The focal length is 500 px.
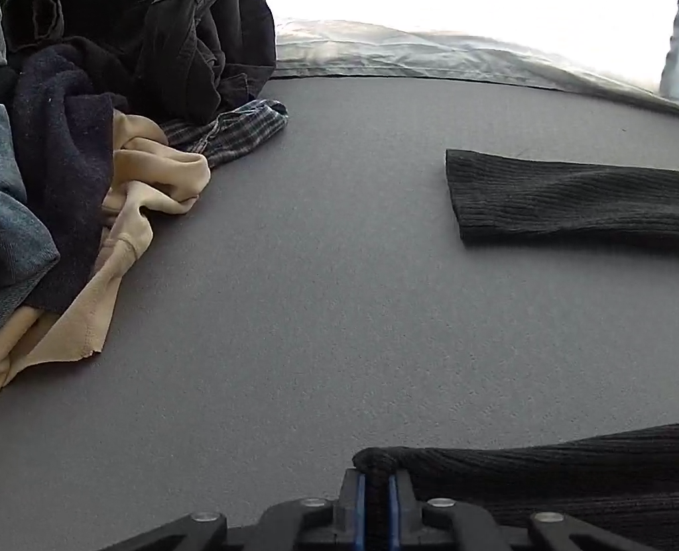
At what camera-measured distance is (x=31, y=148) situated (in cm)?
28.0

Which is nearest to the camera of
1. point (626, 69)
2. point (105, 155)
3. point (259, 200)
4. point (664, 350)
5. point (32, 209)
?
point (664, 350)

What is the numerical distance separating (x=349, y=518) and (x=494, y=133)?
387 millimetres

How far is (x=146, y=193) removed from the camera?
1.014 ft

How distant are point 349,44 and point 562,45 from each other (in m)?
0.24

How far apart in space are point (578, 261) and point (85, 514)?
30.7 cm

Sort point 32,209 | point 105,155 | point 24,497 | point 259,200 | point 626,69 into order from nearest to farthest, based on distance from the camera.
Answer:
point 24,497
point 32,209
point 105,155
point 259,200
point 626,69

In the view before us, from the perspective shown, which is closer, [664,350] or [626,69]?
[664,350]

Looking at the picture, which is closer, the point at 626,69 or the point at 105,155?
the point at 105,155

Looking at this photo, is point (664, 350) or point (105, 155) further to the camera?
point (105, 155)

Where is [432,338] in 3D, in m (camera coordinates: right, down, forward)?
(0.047, 0.031, 0.247)

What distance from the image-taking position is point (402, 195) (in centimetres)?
34.6

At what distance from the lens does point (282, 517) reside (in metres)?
0.09

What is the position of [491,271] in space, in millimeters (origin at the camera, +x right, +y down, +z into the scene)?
(88, -4, 280)

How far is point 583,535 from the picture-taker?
7.6 centimetres

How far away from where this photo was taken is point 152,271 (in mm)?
314

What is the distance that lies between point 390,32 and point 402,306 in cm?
41.4

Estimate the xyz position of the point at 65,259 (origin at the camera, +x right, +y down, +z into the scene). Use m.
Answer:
(-0.169, -0.016, 0.275)

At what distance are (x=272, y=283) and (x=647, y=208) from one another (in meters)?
0.26

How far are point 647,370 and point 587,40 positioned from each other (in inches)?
16.60

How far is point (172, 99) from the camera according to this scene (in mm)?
391

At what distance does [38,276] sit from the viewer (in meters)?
0.26

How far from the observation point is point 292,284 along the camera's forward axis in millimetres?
287
